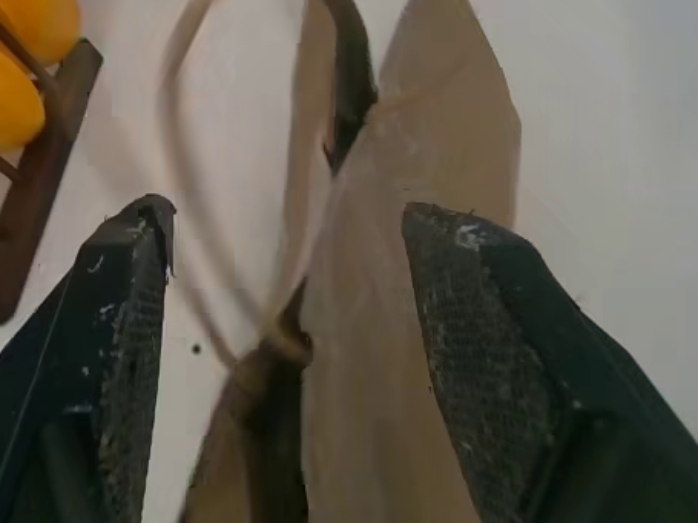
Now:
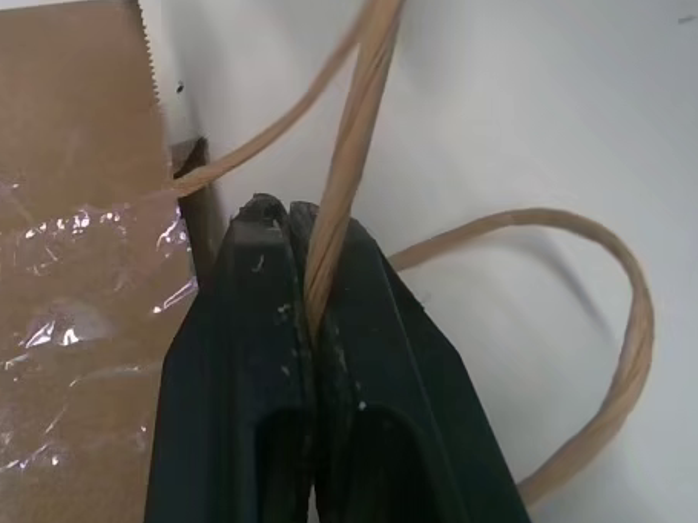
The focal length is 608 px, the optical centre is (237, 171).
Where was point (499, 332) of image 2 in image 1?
out of view
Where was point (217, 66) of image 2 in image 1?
out of view
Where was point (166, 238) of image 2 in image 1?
out of view
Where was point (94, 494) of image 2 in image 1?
out of view
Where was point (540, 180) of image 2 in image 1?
out of view
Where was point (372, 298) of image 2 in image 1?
on the gripper
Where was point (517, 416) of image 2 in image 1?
out of view
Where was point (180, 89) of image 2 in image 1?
out of view
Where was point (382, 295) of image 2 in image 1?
on the gripper
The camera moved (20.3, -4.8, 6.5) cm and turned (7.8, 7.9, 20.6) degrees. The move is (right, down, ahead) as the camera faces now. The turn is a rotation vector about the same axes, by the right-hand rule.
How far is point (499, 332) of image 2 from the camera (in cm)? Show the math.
Match in image 1: out of view, so can't triangulate
Depth ~ 13.7 cm
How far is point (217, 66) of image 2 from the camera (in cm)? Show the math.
Match in image 1: out of view, so can't triangulate
Depth ~ 22.2 cm
